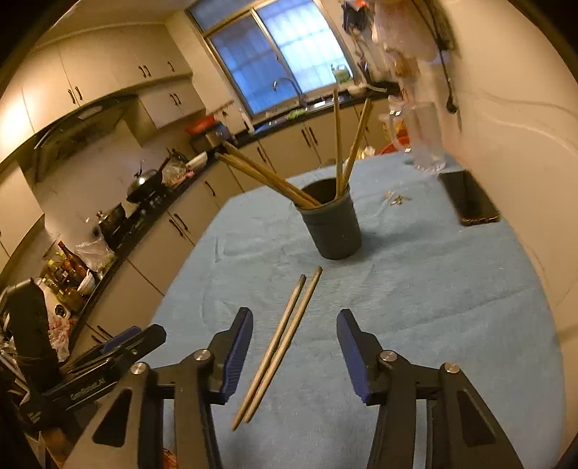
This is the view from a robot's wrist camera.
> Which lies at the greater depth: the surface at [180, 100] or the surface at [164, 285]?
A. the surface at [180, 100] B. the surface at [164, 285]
A. the surface at [180, 100]
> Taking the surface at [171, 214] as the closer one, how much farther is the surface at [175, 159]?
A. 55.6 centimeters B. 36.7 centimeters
A. 55.6 centimeters
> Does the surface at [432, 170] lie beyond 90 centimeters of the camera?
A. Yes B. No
B. No
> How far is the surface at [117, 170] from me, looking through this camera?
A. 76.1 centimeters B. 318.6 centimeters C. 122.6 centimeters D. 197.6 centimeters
C. 122.6 centimeters
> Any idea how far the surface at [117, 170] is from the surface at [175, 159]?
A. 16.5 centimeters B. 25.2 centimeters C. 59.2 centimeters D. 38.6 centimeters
C. 59.2 centimeters
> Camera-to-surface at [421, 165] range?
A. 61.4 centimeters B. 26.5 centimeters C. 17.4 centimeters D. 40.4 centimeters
D. 40.4 centimeters
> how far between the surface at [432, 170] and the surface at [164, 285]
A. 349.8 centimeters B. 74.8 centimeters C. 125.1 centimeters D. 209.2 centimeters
C. 125.1 centimeters
